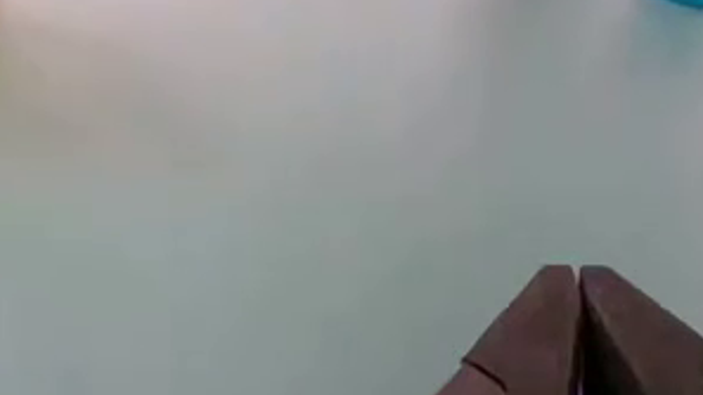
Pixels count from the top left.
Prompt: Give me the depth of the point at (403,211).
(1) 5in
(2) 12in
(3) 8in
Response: 2

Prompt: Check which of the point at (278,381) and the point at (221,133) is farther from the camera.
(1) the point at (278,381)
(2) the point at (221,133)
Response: 2

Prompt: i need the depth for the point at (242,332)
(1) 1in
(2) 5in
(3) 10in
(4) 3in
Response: 3

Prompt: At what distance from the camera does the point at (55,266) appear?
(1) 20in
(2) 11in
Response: 2

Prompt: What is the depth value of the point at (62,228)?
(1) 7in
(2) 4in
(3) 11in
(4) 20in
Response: 3

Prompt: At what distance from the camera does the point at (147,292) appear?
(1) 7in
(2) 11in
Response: 2

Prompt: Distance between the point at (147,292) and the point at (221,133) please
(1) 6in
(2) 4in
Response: 2

